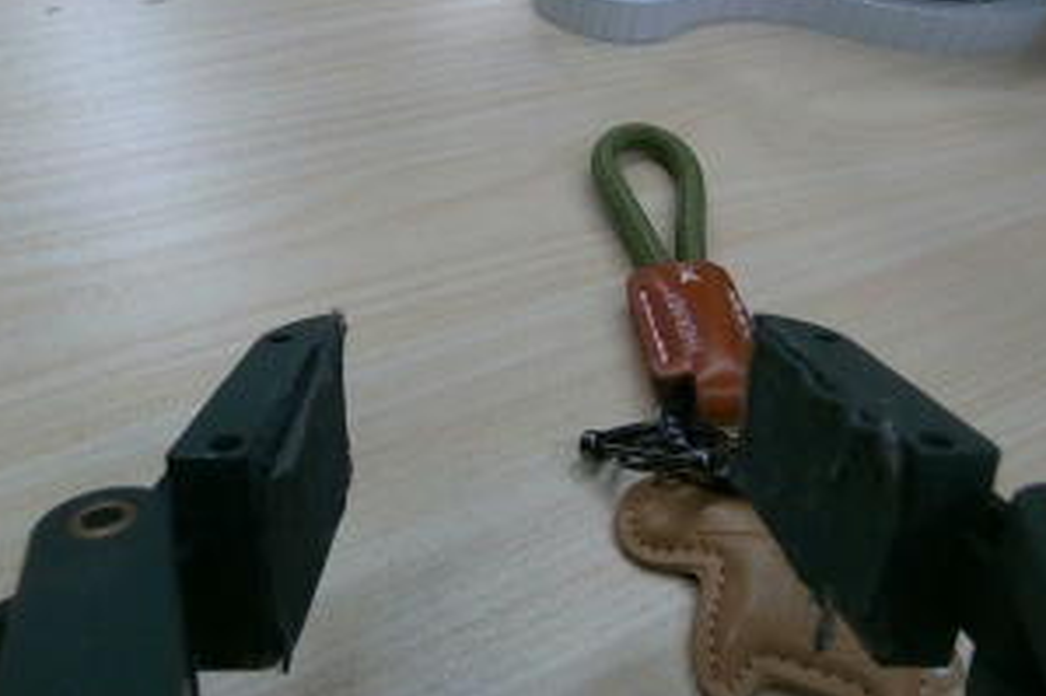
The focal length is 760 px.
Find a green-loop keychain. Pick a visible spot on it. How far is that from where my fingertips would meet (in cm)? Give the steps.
Where the fingertips would meet: pixel (551, 365), depth ≈ 11.4 cm
Green-loop keychain: pixel (690, 313), depth ≈ 15.9 cm
Ahead = object depth − fingertip depth = 15.9 − 11.4 = 4.5 cm
Right of the fingertips ≈ 3.3 cm
Down from the fingertips ≈ -0.8 cm
Distance = √(ahead² + right² + down²) = √(4.5² + 3.3² + (-0.8)²) = 5.6 cm
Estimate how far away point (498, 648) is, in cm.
11.8
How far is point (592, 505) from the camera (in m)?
0.137
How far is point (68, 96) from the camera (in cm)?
21.4
